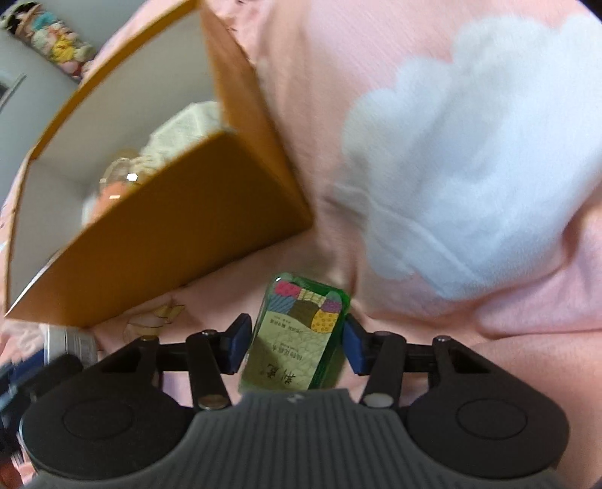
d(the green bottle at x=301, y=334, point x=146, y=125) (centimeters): 31
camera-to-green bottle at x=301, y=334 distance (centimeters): 12
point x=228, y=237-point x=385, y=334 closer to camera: point x=385, y=334
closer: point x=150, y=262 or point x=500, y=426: point x=500, y=426
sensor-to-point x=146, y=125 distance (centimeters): 28
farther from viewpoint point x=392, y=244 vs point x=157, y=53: point x=157, y=53
